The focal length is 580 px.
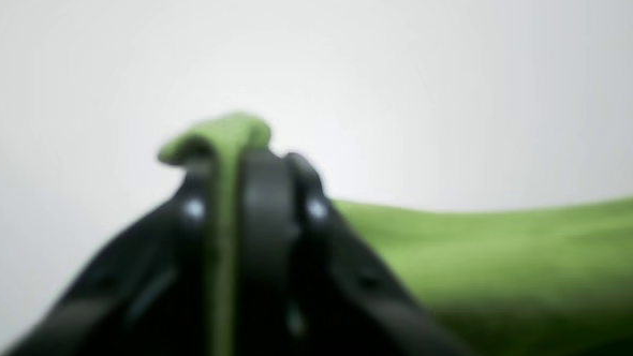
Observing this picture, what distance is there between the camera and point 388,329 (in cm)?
7.6

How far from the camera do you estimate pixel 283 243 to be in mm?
99

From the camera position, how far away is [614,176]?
228mm

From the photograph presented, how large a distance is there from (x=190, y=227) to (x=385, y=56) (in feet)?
0.547

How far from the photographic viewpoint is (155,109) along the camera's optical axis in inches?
8.79

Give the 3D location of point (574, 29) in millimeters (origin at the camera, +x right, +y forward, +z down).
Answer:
(104, 262, -60)

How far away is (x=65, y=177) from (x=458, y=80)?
0.512 ft

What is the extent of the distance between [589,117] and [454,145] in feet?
0.180

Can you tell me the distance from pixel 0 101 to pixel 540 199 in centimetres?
20.6

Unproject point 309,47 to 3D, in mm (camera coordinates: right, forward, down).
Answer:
(-4, 246, -52)

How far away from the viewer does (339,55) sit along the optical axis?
0.245m

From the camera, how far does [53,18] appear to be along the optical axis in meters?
0.240

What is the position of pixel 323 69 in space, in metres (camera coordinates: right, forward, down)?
(0.002, 0.241, -0.043)

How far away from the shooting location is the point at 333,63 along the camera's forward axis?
0.796 ft

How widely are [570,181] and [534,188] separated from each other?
1.4 centimetres

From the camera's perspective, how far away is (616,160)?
0.232 m

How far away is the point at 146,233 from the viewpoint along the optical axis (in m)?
0.095
